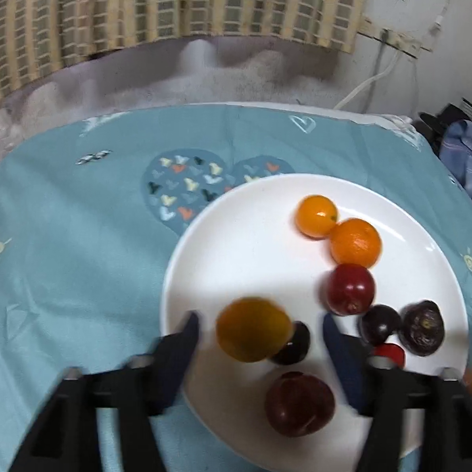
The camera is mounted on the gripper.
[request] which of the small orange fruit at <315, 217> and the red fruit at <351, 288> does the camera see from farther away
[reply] The small orange fruit.
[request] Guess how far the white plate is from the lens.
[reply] 7.9 inches.
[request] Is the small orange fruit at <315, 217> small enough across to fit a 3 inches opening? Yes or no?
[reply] Yes.
